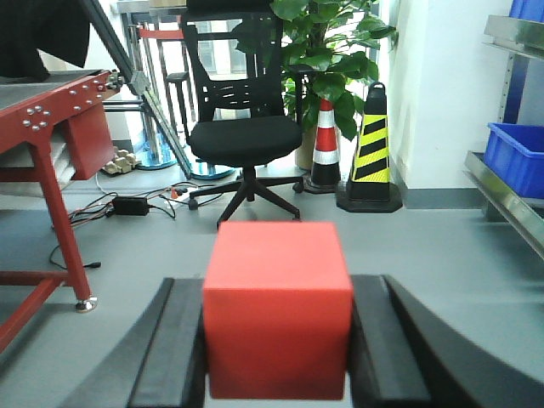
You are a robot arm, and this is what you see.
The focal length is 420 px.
depth at the spot at pixel (176, 346): 0.09 m
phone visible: false
black office chair (x, y): (245, 137)
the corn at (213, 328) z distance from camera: not in view
viewer distance to the blue bin at (518, 149): 1.41 m
the yellow-and-black striped cone camera range: 2.07 m
